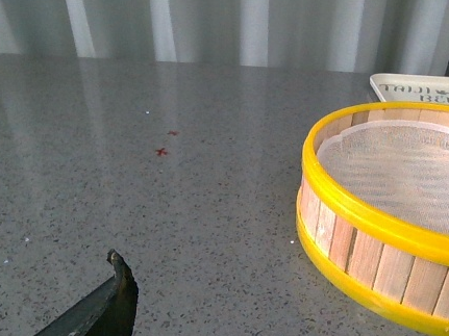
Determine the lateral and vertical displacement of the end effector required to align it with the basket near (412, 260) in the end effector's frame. Go 69mm right and 74mm down.
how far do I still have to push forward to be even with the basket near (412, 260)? The basket: 101mm.
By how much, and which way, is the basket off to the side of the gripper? Roughly 69mm right.
